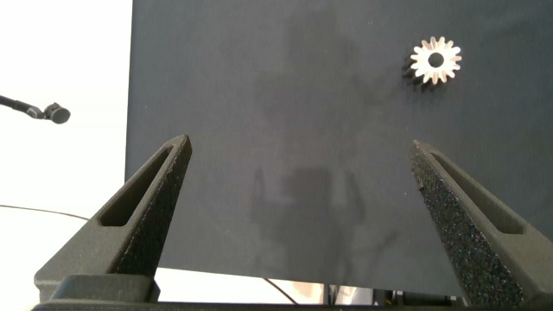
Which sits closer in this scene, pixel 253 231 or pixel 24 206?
pixel 253 231

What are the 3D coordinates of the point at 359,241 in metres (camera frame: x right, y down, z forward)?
(0.099, 0.102, 0.331)

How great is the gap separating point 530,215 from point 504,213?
310mm

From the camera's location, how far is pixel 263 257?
0.34 metres

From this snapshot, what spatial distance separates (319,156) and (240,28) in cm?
19.0

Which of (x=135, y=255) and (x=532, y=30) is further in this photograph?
(x=532, y=30)

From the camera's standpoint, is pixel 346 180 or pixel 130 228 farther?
pixel 346 180

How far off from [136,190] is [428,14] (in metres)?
0.37

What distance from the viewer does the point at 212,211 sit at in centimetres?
35.5

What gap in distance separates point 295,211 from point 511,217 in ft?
0.88

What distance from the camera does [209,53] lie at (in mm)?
359

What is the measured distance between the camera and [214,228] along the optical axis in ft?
1.16

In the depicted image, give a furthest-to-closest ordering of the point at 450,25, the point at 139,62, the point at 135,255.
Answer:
the point at 139,62, the point at 450,25, the point at 135,255

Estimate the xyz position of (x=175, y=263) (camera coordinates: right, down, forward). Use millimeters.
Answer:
(-130, 140, 360)

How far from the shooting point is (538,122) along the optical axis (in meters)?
0.31

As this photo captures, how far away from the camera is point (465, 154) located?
31.7 cm

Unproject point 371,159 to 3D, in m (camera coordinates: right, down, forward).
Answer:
(0.113, 0.005, 0.331)

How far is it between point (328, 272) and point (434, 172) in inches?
10.49

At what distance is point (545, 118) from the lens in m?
0.31

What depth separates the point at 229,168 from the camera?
353mm

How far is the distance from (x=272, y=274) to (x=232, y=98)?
8.83 inches

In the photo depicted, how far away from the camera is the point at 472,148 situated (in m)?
0.32

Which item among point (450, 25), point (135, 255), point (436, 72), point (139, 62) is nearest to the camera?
point (135, 255)
